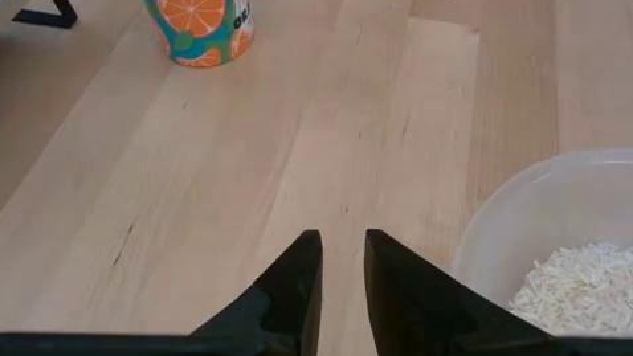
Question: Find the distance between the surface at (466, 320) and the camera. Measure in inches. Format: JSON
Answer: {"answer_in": 2.5}

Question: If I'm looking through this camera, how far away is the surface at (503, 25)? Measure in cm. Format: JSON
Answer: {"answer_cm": 28.5}

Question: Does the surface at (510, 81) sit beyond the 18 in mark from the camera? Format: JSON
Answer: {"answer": false}

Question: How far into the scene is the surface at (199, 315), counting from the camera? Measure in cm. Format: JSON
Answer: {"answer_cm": 19.2}

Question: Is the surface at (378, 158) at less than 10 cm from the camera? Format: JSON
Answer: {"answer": false}

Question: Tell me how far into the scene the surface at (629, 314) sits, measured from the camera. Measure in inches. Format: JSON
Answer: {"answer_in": 7.1}

